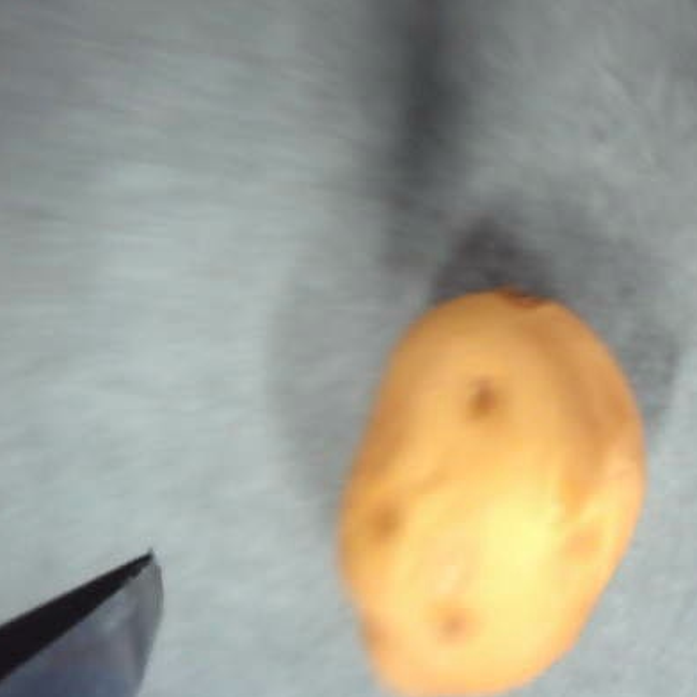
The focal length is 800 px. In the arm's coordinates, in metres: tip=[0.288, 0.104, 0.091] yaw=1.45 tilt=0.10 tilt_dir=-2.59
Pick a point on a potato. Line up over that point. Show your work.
Potato: at (495, 493)
Going straight down, the gripper lands at: (459, 507)
Error right in the picture ≈ 0.007 m
Error up in the picture ≈ 0.003 m
Picture right, in the arm's axes = (cos(yaw), sin(yaw)) = (cos(1.45), sin(1.45)) = (0.121, 0.993)
Picture up, in the arm's axes = (-sin(yaw), cos(yaw)) = (-0.993, 0.121)
Move = error right × picture right + error up × picture up = 0.007 × (0.121, 0.993) + 0.003 × (-0.993, 0.121) = (-0.002, 0.007) m
Goal = tip + move = (0.288, 0.104) + (-0.002, 0.007) = (0.286, 0.111) m
Distance to move = √((-0.002)² + 0.007²) = 0.007 m
Already lined up (within 0.02 m)? 0.007 < 0.02, so yes
